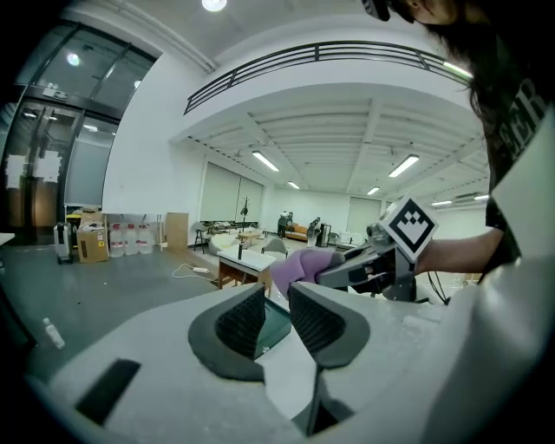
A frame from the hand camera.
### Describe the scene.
A wide-angle view shows a large, bright indoor space with a railed upper level, ceiling lights, tables and chairs. Dark gripper fingers are in the foreground over a pale surface, and a person on the right holds a device with a black-and-white marker on it. Boxes and large clear bottles stand near the glass doors on the left.

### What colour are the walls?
The walls are white.

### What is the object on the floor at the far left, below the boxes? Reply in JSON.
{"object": "bottle"}

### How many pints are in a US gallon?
There are 8 US pints in a US gallon.

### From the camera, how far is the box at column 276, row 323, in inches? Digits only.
12.4

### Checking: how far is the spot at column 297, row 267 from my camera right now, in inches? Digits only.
7.6

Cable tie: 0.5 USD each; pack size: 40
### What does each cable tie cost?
Each cable tie costs 0.5 USD.

